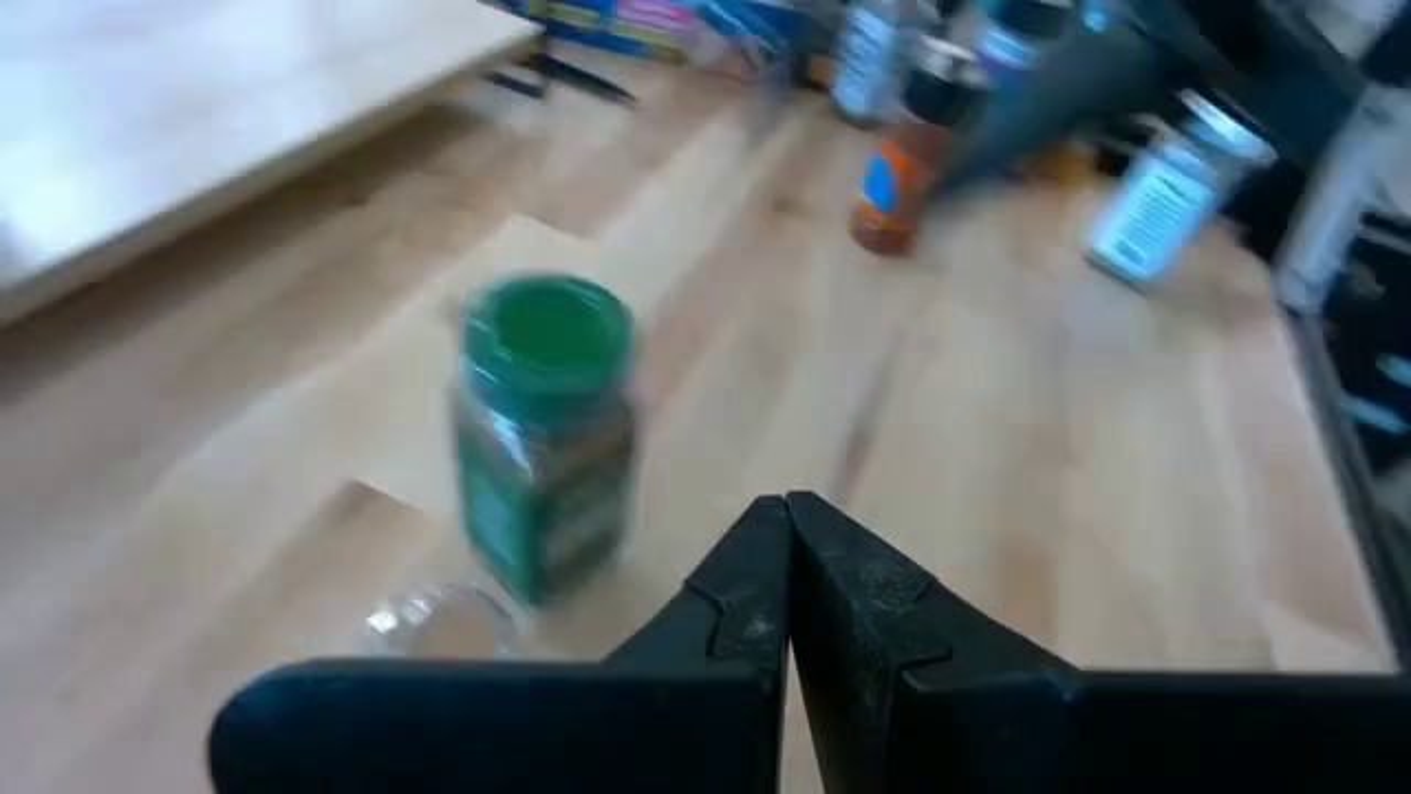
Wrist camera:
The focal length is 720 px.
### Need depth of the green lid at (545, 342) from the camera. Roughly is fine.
~18 centimetres.

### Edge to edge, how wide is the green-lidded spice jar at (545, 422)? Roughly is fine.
~5 centimetres.

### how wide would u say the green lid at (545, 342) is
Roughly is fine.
~4 centimetres.

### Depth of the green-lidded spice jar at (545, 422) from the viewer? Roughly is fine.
~17 centimetres.

